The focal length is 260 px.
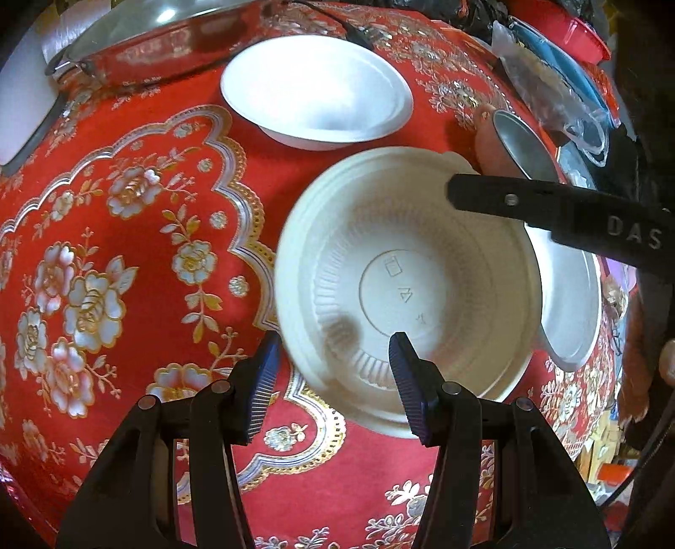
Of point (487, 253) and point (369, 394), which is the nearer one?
point (369, 394)

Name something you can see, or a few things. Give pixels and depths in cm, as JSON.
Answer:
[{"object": "red tabletop", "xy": [126, 236], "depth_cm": 12.9}, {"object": "cream bowl", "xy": [404, 278], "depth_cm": 15.1}]

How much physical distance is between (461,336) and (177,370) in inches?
6.60

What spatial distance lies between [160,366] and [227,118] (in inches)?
7.12

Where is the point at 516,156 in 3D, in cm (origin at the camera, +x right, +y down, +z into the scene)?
(20.2, -13.3, 21.3)

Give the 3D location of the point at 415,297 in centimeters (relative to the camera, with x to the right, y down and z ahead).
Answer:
(4.8, 1.3, 15.0)

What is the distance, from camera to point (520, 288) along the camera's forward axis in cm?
12.3

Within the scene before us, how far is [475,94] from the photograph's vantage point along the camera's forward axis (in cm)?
24.7

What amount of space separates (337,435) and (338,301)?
0.265 ft

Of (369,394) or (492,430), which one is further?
(369,394)

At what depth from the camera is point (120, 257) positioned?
126 millimetres

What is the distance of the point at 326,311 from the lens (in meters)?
0.135

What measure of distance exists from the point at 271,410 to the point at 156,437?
0.086 m

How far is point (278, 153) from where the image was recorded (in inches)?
6.47

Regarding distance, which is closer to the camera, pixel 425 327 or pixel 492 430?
pixel 492 430

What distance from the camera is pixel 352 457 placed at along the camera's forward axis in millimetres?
132

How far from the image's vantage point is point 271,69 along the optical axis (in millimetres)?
146

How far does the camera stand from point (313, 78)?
0.553 ft
